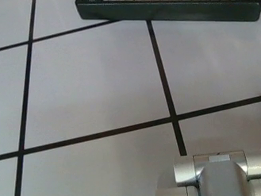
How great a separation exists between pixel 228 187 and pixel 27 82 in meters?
0.161

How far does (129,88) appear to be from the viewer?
21.4cm

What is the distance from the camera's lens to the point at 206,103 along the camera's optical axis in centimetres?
19.7

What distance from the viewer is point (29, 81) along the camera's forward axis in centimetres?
23.6

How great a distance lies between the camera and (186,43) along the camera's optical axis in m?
0.227

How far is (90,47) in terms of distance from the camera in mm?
242

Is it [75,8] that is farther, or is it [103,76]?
[75,8]

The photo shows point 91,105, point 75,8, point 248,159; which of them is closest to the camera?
point 248,159

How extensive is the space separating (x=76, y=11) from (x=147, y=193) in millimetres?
168

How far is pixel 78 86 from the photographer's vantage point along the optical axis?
224 millimetres

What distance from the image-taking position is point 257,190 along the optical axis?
0.144 metres

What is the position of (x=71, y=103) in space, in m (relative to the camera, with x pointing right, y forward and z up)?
(-0.040, 0.217, -0.004)

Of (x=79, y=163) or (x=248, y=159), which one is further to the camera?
(x=79, y=163)

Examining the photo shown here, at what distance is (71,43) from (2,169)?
10.6cm

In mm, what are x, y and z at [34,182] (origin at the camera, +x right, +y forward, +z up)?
(-57, 191, -50)

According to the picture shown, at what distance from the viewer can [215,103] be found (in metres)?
0.196

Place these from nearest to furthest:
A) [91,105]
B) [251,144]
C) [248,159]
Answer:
1. [248,159]
2. [251,144]
3. [91,105]

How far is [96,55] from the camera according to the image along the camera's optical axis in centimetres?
23.7

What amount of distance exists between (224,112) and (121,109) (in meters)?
0.066

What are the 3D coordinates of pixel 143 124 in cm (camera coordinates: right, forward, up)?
(0.8, 19.8, -1.6)

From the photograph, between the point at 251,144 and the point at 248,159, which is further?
the point at 251,144

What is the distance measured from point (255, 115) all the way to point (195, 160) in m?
0.058

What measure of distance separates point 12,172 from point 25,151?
0.015 meters
